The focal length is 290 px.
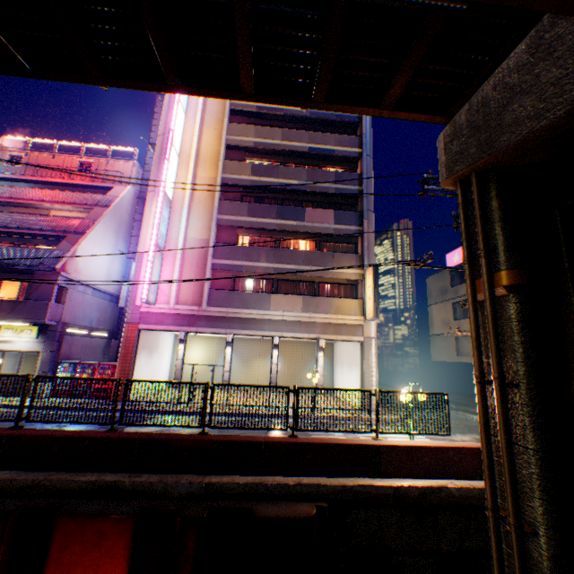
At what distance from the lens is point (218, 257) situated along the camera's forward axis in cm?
1875

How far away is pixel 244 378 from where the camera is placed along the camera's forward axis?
2448 cm

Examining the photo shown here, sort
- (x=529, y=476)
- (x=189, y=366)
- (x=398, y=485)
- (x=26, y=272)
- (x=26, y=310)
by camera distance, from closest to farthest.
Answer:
(x=529, y=476) → (x=398, y=485) → (x=26, y=310) → (x=26, y=272) → (x=189, y=366)

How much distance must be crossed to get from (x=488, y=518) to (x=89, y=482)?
8.43 meters

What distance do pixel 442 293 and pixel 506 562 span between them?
24288mm

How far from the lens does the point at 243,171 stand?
20312 mm

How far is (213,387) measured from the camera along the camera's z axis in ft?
26.0

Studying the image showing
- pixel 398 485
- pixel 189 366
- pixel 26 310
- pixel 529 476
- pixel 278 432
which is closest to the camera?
pixel 529 476

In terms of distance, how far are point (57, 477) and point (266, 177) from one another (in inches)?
741

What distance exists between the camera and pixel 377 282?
683 inches

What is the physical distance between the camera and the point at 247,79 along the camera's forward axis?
667cm

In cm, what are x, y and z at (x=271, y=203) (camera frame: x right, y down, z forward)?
(-119, -636, 2178)

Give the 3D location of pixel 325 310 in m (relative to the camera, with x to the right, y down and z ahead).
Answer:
(2.46, 1.54, 18.55)

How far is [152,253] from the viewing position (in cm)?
1681

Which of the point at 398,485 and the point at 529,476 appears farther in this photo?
the point at 398,485

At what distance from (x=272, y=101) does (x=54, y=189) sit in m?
27.7

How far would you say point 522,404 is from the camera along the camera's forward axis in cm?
560

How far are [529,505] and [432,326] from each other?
25106mm

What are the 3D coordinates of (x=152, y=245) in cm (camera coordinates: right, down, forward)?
(-877, -271, 1866)

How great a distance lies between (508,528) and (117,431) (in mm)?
8911

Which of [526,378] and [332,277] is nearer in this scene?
[526,378]

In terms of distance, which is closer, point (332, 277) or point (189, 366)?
point (332, 277)

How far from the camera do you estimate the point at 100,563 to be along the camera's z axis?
18.0 ft
